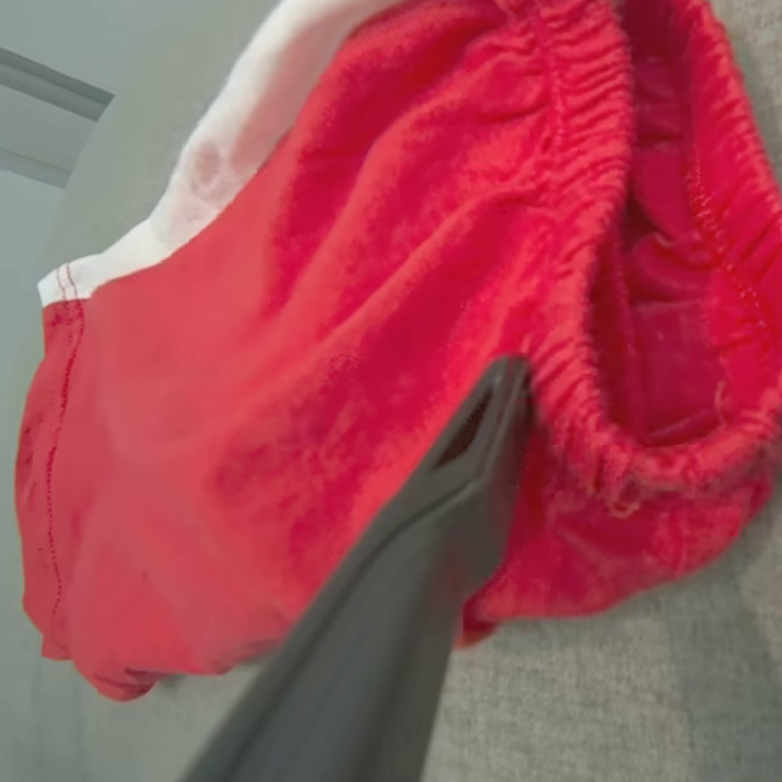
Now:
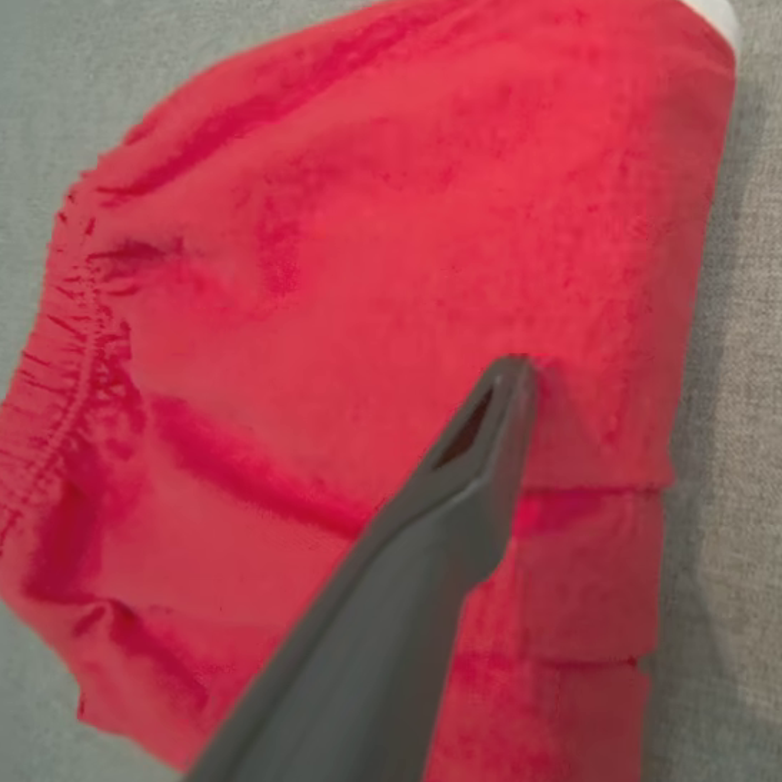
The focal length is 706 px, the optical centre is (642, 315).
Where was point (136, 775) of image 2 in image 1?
out of view
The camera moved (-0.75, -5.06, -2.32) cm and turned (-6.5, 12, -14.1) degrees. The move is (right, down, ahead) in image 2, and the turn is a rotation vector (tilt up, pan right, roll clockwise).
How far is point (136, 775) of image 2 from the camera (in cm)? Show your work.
Match in image 1: out of view, so can't triangulate
Estimated depth ≈ 17.7 cm
